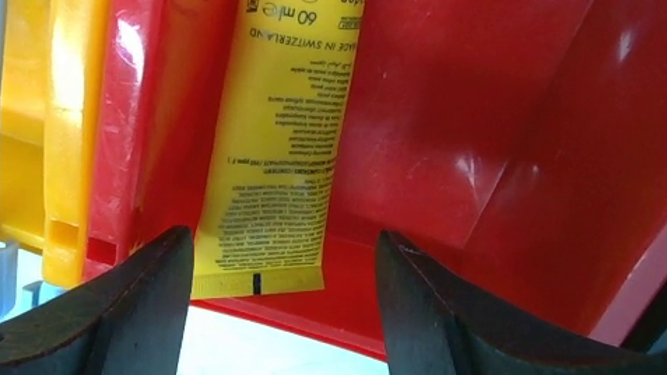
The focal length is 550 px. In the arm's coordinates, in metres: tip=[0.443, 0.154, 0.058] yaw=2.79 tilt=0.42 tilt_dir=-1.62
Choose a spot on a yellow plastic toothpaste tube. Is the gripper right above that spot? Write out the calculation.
Yellow plastic toothpaste tube: at (262, 227)
Spot straight below the gripper: (289, 213)
Error right in the image ≈ -0.007 m
Error up in the image ≈ -0.004 m
Image right, in the arm's axes = (cos(yaw), sin(yaw)) = (cos(2.79), sin(2.79)) = (-0.939, 0.344)
Image up, in the arm's axes = (-sin(yaw), cos(yaw)) = (-0.344, -0.939)
Move = error right · image right + error up · image up = -0.007 · (-0.939, 0.344) + (-0.004) · (-0.344, -0.939) = (0.008, 0.001) m
New position = tip + move = (0.443, 0.154) + (0.008, 0.001) = (0.451, 0.155) m
Length of the move = √(0.008² + 0.001²) = 0.008 m
Lined up (within 0.02 m)? 0.008 < 0.02, so yes
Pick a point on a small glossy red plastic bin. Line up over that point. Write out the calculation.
Small glossy red plastic bin: at (544, 119)
Spot straight below the gripper: (289, 213)
Error right in the image ≈ 0.075 m
Error up in the image ≈ 0.024 m
Image right, in the arm's axes = (cos(yaw), sin(yaw)) = (cos(2.79), sin(2.79)) = (-0.939, 0.344)
Image up, in the arm's axes = (-sin(yaw), cos(yaw)) = (-0.344, -0.939)
Move = error right · image right + error up · image up = 0.075 · (-0.939, 0.344) + 0.024 · (-0.344, -0.939) = (-0.079, 0.003) m
New position = tip + move = (0.443, 0.154) + (-0.079, 0.003) = (0.364, 0.157) m
Length of the move = √((-0.079)² + 0.003²) = 0.079 m
Lined up to begin with (within 0.02 m)? 0.079 ≥ 0.02, so no
